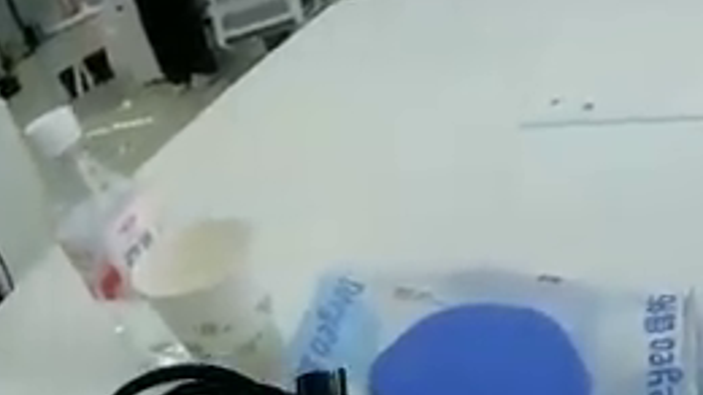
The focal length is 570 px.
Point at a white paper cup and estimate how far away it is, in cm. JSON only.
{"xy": [193, 277], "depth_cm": 29.3}
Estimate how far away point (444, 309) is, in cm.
30.4
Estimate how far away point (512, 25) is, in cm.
67.5
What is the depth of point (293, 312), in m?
0.37
